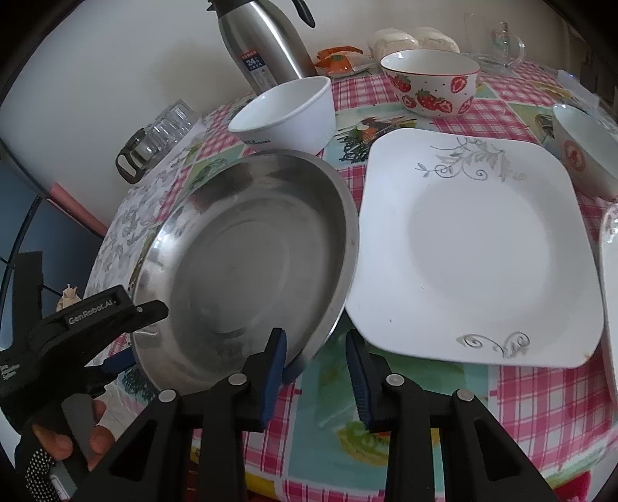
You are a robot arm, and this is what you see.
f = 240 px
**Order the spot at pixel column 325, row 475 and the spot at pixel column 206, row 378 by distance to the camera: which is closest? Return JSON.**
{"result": "spot at pixel column 325, row 475"}

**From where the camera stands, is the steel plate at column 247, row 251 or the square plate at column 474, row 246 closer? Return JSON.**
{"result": "square plate"}

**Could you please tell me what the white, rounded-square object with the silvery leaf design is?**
It is a white plate decorated with a leafy scroll pattern.

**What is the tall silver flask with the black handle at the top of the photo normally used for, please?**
Keeping drinks hot and pouring them

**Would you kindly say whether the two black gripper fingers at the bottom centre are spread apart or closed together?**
The two fingers are spread apart, with a gap between them.

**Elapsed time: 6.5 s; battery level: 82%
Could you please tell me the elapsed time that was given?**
6.5 s

